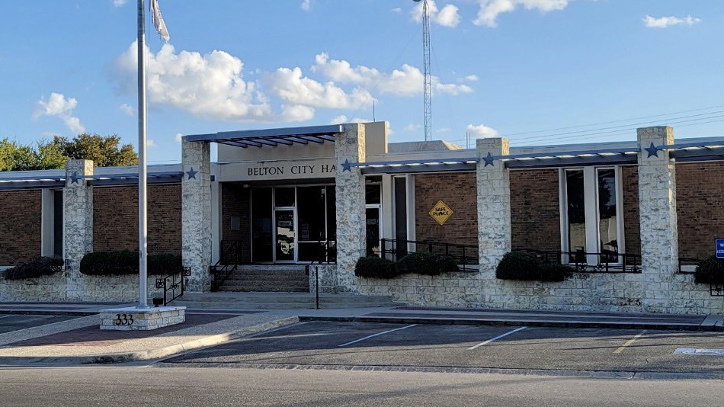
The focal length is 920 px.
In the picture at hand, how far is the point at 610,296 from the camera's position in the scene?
24.2 meters

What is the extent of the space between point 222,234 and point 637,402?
2182 centimetres

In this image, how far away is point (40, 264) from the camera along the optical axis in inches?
1166

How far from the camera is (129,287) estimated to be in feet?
94.0

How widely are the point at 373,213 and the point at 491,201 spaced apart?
5.93 metres

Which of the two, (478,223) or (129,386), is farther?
(478,223)

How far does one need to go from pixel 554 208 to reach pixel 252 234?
35.9 ft

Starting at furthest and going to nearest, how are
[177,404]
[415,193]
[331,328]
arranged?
[415,193], [331,328], [177,404]

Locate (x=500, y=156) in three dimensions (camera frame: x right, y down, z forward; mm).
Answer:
(3654, -1264, 24982)

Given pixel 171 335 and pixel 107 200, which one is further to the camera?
pixel 107 200

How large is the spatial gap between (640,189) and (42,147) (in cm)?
4997

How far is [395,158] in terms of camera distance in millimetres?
27191

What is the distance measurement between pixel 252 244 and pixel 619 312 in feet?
46.1

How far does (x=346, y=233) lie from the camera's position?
88.1 feet

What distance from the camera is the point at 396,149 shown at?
31.8 metres

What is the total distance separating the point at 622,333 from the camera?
18971mm

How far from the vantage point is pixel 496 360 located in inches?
601

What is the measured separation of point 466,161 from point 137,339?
11118 mm

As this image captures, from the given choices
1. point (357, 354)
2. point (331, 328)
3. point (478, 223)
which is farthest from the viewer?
point (478, 223)

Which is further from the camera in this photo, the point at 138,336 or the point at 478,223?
the point at 478,223

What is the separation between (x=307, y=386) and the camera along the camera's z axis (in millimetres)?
12288

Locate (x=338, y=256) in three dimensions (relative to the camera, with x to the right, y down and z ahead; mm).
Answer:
(-702, 1527, 26853)

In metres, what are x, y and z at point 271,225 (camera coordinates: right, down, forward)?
(-3.28, 0.81, 33.11)
